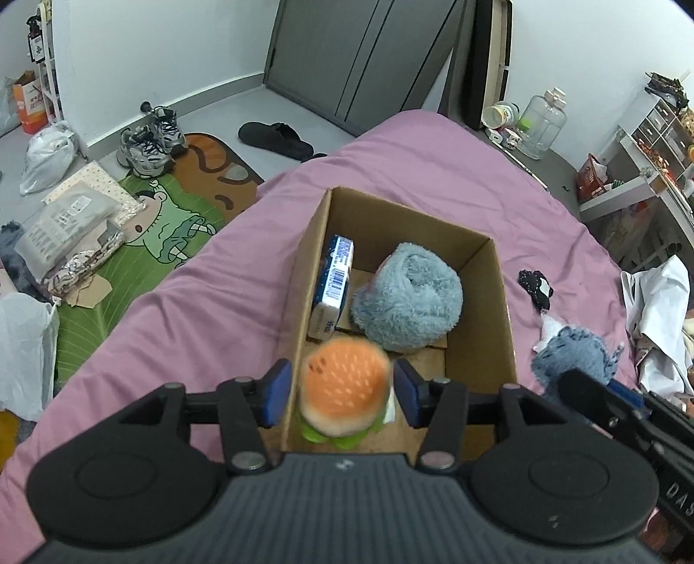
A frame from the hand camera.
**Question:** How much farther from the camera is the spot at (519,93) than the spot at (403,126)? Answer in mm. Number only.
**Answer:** 310

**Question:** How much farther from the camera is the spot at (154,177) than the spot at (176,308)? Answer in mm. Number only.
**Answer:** 614

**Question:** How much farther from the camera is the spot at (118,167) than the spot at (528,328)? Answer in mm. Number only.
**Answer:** 492

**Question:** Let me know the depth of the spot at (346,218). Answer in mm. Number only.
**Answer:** 271

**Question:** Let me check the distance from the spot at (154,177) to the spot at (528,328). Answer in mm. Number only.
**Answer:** 1057

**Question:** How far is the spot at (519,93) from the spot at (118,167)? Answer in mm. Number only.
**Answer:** 1383

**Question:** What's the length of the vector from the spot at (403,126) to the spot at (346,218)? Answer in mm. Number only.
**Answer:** 349

